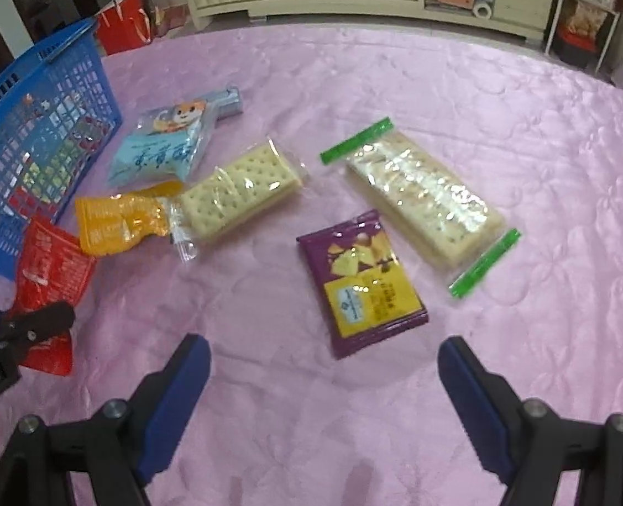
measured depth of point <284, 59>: 0.33 m
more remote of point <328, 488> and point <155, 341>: point <155, 341>
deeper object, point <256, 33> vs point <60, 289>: point <256, 33>
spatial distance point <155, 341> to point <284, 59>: 0.31 m
